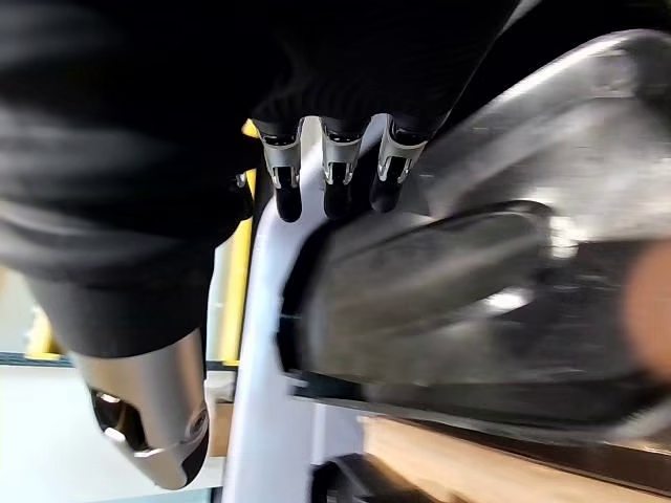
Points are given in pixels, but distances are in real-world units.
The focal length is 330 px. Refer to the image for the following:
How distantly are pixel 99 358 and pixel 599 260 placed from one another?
159 mm

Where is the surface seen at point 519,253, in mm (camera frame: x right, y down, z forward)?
(86, -6, 142)

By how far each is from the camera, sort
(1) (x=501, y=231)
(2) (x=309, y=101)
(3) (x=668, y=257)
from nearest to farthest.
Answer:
(2) (x=309, y=101) → (3) (x=668, y=257) → (1) (x=501, y=231)

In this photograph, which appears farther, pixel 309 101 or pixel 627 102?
pixel 627 102

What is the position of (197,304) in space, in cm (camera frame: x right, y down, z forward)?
(-2.5, 0.8, 6.8)

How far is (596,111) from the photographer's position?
5.26 inches

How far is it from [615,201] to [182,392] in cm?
16.0

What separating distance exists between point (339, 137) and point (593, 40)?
0.349 feet

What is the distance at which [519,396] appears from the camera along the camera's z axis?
12.9cm

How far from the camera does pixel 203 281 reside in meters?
0.066

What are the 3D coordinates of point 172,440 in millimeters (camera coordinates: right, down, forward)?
(-37, 44, 84)

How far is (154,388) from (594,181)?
0.548 feet

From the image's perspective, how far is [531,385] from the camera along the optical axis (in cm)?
12.8

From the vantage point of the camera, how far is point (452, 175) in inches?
6.82

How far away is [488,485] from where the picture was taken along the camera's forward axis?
143mm

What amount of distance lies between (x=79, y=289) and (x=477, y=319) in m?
0.143

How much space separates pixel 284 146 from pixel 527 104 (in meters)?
0.111

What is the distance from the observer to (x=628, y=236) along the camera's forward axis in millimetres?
118

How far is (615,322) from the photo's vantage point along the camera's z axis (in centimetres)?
11.5

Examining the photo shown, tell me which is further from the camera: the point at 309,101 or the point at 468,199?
the point at 468,199

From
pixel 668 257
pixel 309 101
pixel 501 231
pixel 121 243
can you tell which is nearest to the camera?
pixel 121 243

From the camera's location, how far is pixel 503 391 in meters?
0.133

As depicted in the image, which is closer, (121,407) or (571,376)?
(121,407)
